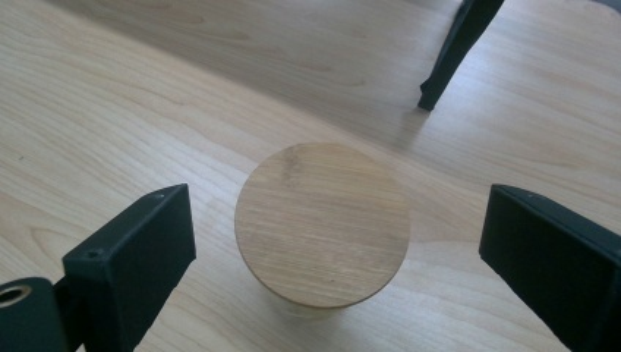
Which is further off, the round wooden lid seen at [322, 220] or the spot at [576, 258]?
1) the spot at [576, 258]
2) the round wooden lid seen at [322, 220]

2) the round wooden lid seen at [322, 220]

Estimate the camera's range to the spot at [552, 72].
1) 10.5cm
2) 17.5cm
3) 6.3cm
4) 29.1cm

4) 29.1cm

Determine whether the spot at [416, 71] is located at a distance greater than 60cm from the camera.
1) No
2) Yes

1) No

Between the spot at [547, 113] and the spot at [419, 181], which is further from where the shot was taken?
1) the spot at [419, 181]
2) the spot at [547, 113]

2) the spot at [547, 113]

